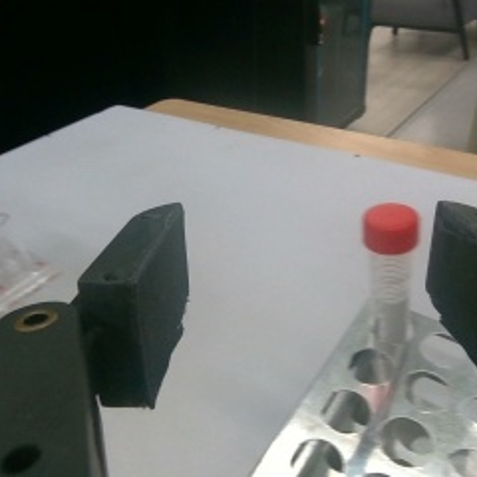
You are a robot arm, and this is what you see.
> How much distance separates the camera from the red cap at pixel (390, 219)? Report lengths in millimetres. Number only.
159
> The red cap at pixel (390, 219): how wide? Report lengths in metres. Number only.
0.019
